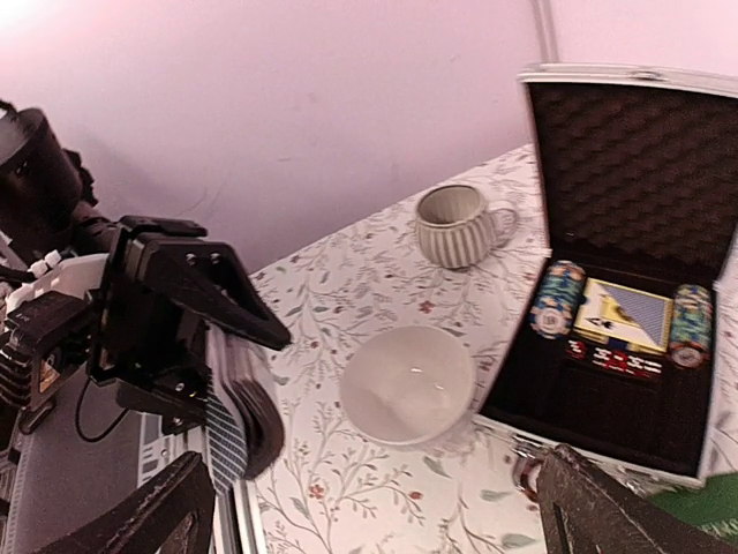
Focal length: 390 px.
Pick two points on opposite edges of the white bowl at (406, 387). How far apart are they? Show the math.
Real size ≈ 11.2 cm
Opposite edges: (354, 424), (463, 346)
Size in the image = √((463 - 354)² + (424 - 346)²) = 134 px
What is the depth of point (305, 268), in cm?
58.9
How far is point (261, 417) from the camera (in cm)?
13.7
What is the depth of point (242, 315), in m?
0.172
